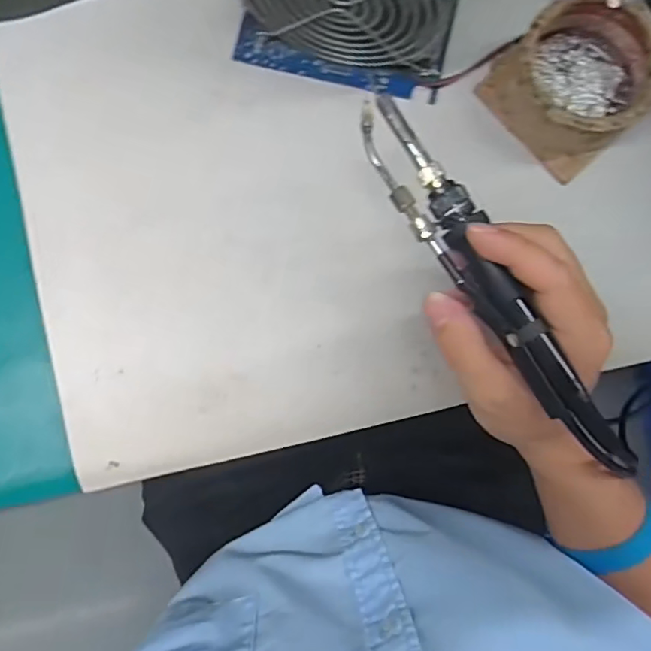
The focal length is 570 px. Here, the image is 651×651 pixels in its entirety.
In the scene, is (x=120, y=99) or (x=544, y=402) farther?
(x=120, y=99)

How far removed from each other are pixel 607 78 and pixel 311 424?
0.283 m

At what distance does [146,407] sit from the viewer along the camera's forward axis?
0.361 meters

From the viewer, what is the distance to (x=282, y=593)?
381 millimetres

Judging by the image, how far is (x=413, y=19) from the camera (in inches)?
13.80

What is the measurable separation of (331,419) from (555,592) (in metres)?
0.162

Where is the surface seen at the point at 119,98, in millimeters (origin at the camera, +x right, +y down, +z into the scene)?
(-134, -148, 368)

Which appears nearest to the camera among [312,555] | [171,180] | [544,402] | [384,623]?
[544,402]

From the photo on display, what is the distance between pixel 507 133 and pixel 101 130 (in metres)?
0.262

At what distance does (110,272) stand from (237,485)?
10.33 inches

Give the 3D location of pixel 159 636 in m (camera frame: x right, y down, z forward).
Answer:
(-0.108, 0.202, 0.372)

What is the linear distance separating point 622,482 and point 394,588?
15.2 centimetres

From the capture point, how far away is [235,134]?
1.210ft

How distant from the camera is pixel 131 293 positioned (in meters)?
0.361

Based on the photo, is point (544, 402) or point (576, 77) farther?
point (576, 77)

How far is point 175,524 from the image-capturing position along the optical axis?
21.92 inches

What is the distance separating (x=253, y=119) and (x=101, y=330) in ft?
0.548

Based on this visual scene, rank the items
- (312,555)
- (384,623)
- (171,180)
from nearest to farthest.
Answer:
(384,623) → (171,180) → (312,555)

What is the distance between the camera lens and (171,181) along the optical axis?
368 millimetres

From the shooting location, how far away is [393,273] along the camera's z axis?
1.166 ft

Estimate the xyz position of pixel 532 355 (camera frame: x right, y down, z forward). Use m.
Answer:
(0.099, 0.015, 0.271)

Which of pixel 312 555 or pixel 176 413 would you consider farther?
pixel 312 555

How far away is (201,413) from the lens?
1.182 ft
